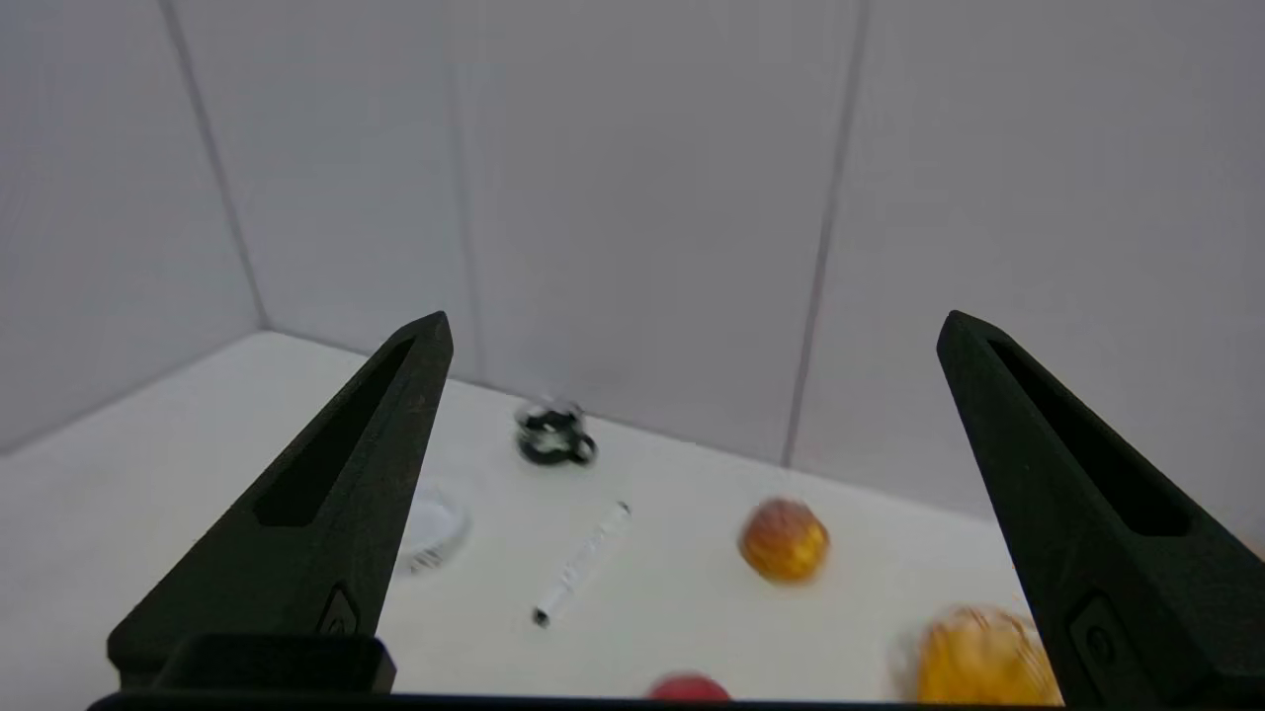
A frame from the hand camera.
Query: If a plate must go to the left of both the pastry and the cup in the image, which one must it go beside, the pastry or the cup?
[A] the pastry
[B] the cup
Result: B
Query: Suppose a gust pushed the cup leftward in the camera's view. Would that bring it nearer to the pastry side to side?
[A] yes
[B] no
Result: B
